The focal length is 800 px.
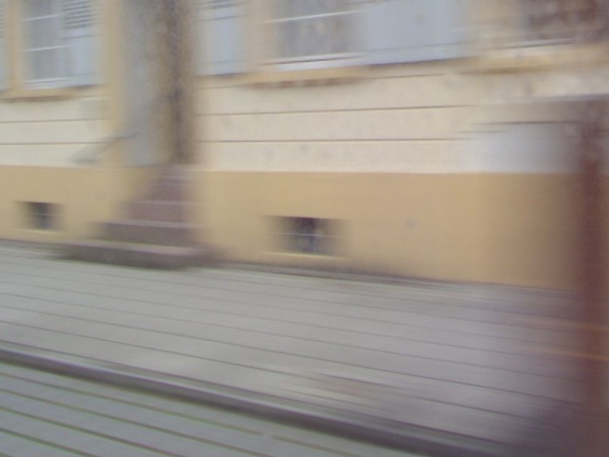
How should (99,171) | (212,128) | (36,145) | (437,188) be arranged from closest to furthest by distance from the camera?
(437,188)
(212,128)
(99,171)
(36,145)

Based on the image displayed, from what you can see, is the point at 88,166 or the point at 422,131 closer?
the point at 422,131

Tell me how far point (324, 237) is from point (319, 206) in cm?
35

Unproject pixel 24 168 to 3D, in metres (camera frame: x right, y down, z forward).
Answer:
(-3.49, -0.74, 10.41)

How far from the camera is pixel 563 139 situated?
9.58ft

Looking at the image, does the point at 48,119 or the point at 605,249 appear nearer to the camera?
the point at 605,249

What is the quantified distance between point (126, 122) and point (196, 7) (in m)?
1.78

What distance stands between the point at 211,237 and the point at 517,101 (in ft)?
11.7

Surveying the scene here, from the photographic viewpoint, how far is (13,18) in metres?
10.4

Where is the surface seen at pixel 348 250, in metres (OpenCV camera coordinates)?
(0.42, 0.19, 7.45)

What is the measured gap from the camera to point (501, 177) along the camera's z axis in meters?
6.62

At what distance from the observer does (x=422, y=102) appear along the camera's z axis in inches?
271

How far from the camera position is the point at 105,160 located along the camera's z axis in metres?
9.49

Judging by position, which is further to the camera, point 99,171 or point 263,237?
point 99,171

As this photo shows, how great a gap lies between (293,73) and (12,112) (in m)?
4.63

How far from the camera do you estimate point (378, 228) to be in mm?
7264

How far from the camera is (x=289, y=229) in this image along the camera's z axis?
809 cm

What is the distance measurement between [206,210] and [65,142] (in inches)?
97.3

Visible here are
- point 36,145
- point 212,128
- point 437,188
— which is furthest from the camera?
point 36,145

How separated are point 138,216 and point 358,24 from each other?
3570 millimetres

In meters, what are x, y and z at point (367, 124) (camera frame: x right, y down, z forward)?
(0.59, -0.92, 7.26)

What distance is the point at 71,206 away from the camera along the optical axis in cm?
990

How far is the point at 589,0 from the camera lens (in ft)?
9.21
